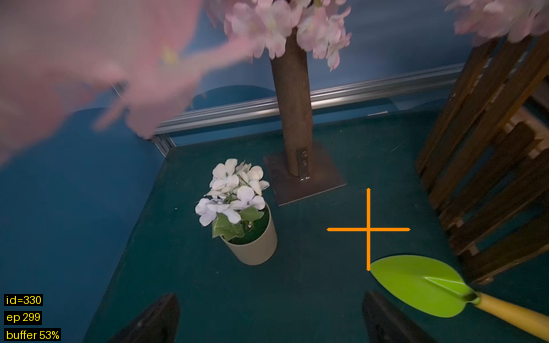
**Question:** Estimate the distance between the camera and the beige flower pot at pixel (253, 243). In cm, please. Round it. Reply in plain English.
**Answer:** The distance from the camera to the beige flower pot at pixel (253, 243) is 26 centimeters.

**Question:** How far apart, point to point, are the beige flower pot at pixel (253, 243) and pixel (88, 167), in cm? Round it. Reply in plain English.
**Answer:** The beige flower pot at pixel (253, 243) and pixel (88, 167) sit about 37 centimeters from each other.

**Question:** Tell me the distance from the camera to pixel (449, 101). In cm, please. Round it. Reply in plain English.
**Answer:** Pixel (449, 101) is at a depth of 27 centimeters.

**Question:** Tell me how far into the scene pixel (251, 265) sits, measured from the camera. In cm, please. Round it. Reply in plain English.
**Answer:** Seen from the camera, pixel (251, 265) lies at a depth of 32 centimeters.

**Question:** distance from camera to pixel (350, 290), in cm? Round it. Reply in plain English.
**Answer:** From the lens, pixel (350, 290) is about 27 centimeters away.

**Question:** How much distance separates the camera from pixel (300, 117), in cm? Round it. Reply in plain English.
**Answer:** The range from the camera to pixel (300, 117) is 30 centimeters.

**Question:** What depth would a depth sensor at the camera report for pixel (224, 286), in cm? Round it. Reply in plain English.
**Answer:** The image puts pixel (224, 286) at a depth of 31 centimeters.

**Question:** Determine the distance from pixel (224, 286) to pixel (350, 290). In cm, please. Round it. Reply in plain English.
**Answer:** Pixel (224, 286) and pixel (350, 290) are 19 centimeters apart.

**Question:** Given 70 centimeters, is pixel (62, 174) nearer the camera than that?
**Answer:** Yes

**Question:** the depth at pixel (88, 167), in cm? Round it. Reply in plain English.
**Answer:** The depth at pixel (88, 167) is 38 centimeters.

